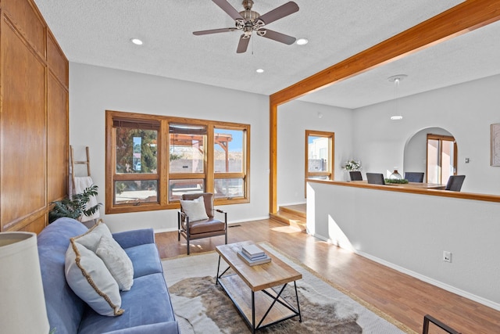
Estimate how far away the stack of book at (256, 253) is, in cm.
234.2
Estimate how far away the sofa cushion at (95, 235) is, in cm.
182.9
